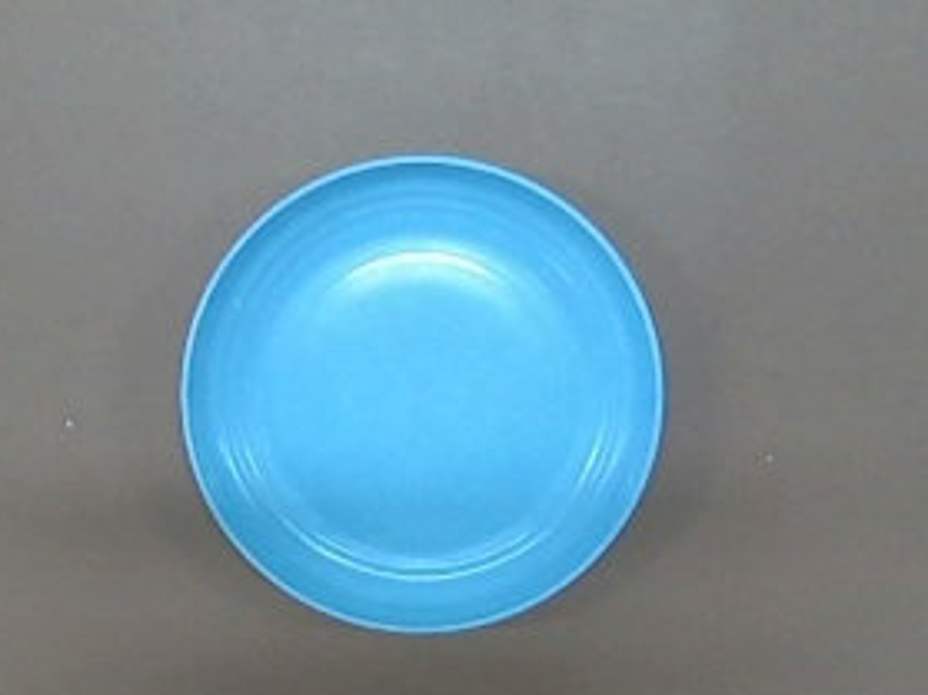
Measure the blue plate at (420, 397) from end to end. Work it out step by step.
Real size: about 19.7 cm
Opposite edges: (252, 565), (591, 226)
Apparent size = sqrt((591 - 252)^2 + (565 - 226)^2) = 479 px
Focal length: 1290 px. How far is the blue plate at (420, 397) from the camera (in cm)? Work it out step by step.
Depth = focal length * real size / apparent size = 1290 * 19.7 / 479 = 53.1 cm
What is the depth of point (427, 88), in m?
0.53
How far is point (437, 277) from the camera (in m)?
0.53
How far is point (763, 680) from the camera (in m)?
0.57
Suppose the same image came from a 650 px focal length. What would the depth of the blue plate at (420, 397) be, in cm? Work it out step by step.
Depth = focal length * real size / apparent size = 650 * 19.7 / 479 = 26.7 cm
